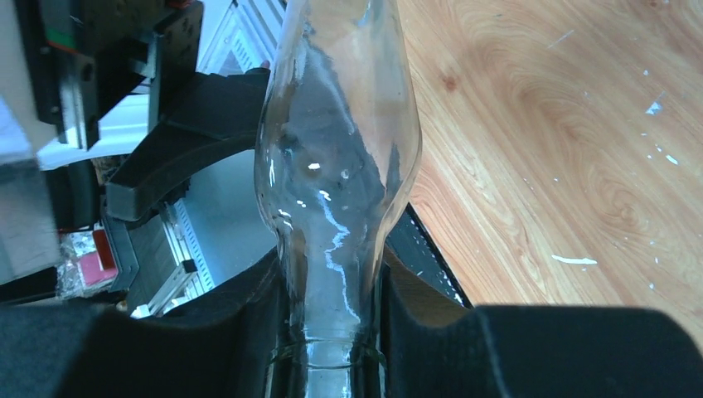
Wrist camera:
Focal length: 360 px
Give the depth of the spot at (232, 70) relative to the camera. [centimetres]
63.0 cm
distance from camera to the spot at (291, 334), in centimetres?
10.2 cm
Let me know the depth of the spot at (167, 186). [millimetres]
153 mm
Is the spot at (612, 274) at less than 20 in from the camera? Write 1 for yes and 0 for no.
1
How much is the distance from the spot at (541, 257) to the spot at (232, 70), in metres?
0.563 m
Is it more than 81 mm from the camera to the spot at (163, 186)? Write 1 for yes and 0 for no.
1
